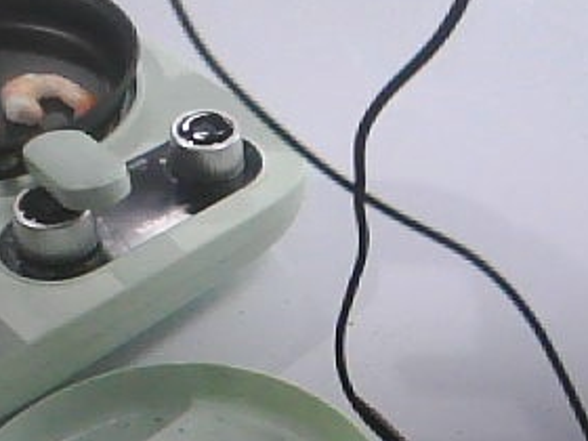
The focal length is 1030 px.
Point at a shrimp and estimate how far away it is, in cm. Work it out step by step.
Pixel: (32, 87)
Edge pixels: (1, 99), (95, 99)
Apparent size = 95 - 1 = 94 px
Physical size ≈ 4.6 cm
Distance from the camera = focal length · physical size / apparent size = 1030 · 4.6 / 94 = 50.4 cm
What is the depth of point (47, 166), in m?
0.42
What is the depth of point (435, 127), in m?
0.62
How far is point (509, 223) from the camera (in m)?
0.57
